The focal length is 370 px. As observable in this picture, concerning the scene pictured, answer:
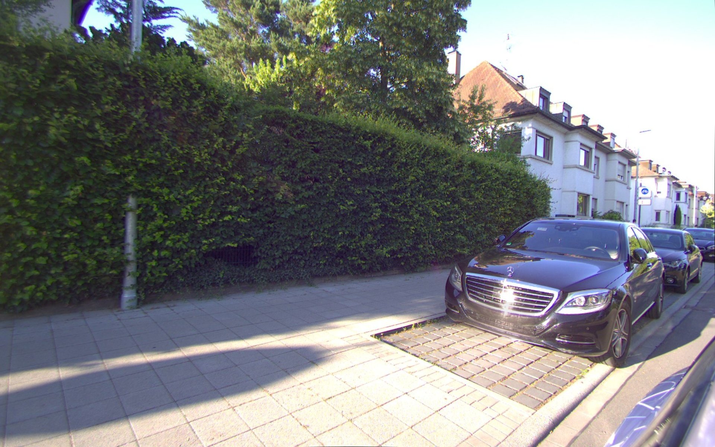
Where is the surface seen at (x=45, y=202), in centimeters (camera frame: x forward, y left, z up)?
(408, 339, 18)

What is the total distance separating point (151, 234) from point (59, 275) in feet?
3.36

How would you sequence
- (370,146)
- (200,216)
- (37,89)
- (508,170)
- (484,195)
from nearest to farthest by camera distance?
(37,89), (200,216), (370,146), (484,195), (508,170)

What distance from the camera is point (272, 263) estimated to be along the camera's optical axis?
6.13 meters

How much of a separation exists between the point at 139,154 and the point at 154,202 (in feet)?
2.00

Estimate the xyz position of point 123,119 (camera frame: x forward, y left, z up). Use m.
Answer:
(4.48, 2.78, 1.16)

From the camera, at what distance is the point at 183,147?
4.94 meters

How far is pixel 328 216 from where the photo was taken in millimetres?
6699

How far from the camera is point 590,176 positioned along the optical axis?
78.7 feet

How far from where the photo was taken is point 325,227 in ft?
21.9

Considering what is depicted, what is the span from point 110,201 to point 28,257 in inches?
38.1

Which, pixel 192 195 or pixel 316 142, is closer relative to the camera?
pixel 192 195

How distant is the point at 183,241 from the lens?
16.7 ft

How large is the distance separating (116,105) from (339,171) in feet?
11.4

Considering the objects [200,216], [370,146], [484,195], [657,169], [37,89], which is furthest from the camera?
[657,169]

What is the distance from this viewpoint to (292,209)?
6057mm

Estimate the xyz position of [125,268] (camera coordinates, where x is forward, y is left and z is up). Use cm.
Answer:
(466, 286, -59)

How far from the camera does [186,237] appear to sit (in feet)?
16.7

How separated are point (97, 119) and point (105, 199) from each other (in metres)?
0.89

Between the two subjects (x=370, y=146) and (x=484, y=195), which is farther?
(x=484, y=195)

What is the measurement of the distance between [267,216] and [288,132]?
1.38m

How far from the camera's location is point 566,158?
75.5 feet

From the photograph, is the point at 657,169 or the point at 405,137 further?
the point at 657,169
